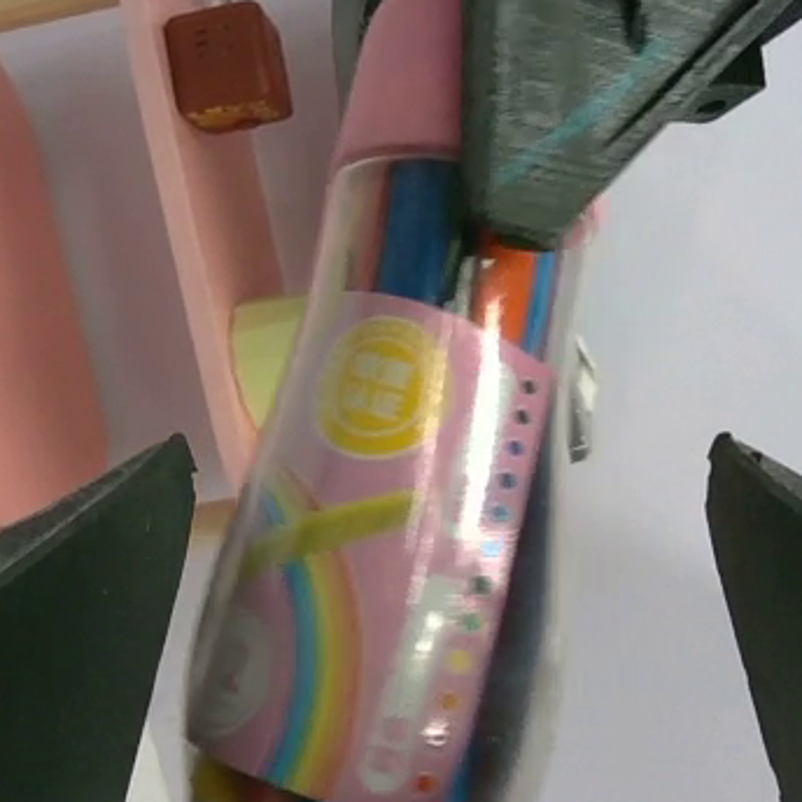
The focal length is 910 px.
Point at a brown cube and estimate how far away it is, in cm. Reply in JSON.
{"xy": [231, 82], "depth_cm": 51.4}
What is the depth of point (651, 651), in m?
0.723
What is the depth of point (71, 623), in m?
0.102
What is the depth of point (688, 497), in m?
0.709
